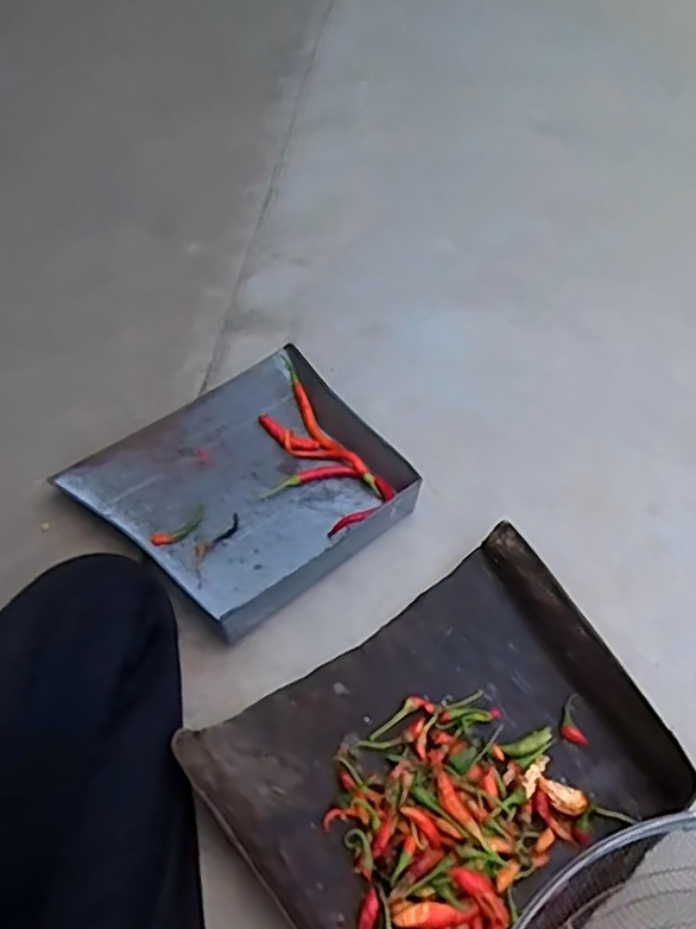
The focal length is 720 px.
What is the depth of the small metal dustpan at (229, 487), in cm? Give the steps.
Endpoints: (51, 477), (420, 484)
Physical size ≈ 39.1 cm
Size in pixels = √((420 − 51)² + (484 − 477)²) = 369 px
Depth = focal length × physical size ÷ size in pixels = 720 × 39.1 ÷ 369 = 76.3 cm
